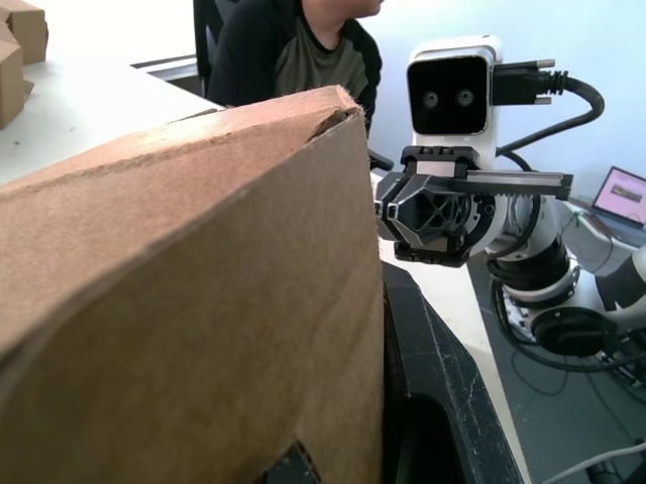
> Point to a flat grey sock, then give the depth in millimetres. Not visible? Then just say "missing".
missing
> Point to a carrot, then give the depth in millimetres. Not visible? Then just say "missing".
missing
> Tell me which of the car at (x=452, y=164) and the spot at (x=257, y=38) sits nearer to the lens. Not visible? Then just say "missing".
missing
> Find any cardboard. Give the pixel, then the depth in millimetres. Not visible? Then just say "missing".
(x=203, y=281), 46 mm
